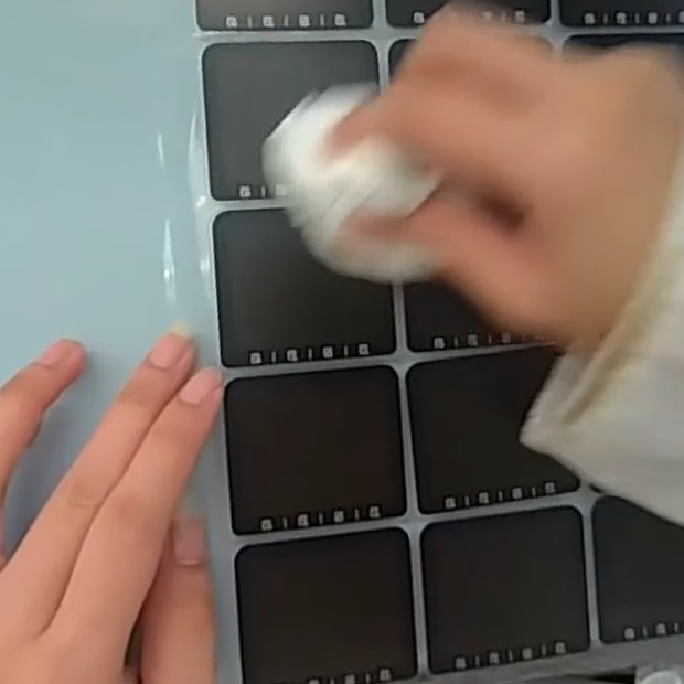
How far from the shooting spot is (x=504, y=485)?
10.93 inches

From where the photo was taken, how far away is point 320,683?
0.281 m

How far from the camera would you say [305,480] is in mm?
274

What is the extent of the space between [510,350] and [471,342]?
0.013m

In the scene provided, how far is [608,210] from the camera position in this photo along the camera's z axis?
0.643 ft

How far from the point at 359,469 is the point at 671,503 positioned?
99mm

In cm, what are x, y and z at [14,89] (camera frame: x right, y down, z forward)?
(-10.5, -8.4, 27.4)

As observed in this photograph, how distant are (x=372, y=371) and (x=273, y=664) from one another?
0.098m

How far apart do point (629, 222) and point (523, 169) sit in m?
0.030

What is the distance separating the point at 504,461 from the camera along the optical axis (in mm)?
277

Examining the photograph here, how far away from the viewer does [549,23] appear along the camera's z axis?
0.261 meters

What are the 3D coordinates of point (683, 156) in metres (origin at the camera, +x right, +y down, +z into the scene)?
(0.090, -0.049, 0.202)

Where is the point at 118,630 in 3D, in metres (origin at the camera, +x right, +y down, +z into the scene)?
(-0.056, 0.073, 0.232)

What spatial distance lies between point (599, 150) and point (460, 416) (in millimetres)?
110

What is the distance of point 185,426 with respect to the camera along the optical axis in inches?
9.64

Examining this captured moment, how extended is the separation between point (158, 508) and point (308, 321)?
0.071m

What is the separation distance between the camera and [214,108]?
26.0cm

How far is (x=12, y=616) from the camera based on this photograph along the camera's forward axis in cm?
23.0
